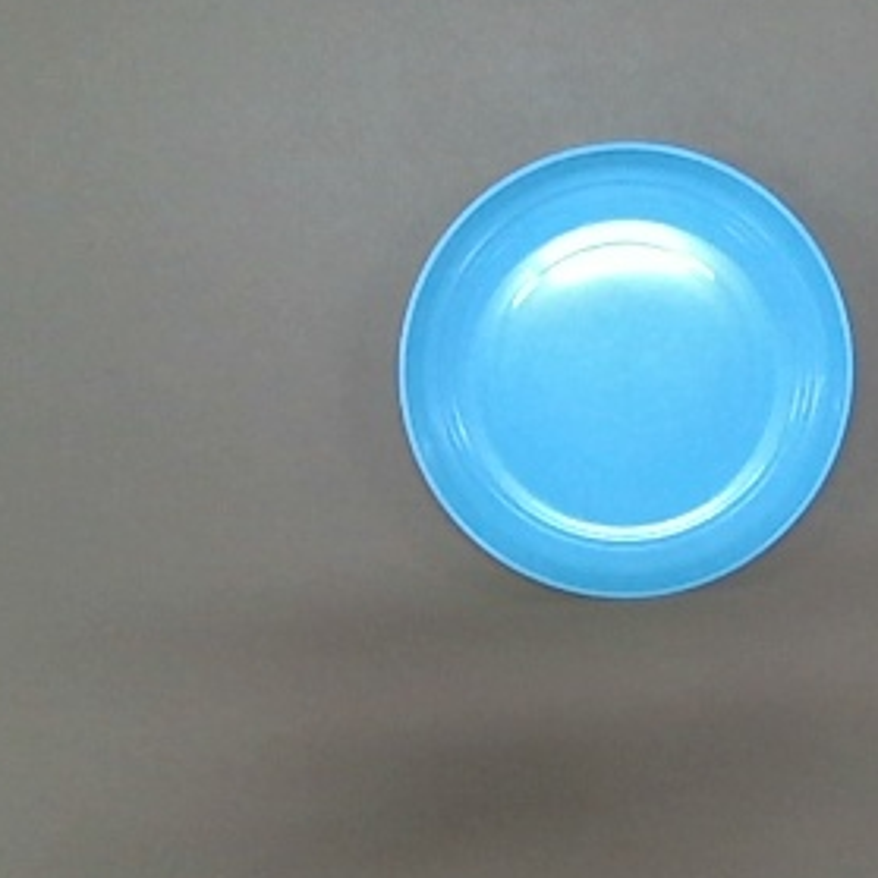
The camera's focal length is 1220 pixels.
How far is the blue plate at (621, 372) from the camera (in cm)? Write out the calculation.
Real span ≈ 19.7 cm
Edges: (626, 146), (626, 596)
Span in the image = 596 - 146 = 450 px
Distance = focal length * real span / span in the image = 1220 * 19.7 / 450 = 53.4 cm
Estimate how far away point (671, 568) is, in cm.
55.4
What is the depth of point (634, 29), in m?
0.533
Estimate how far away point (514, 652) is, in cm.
57.9
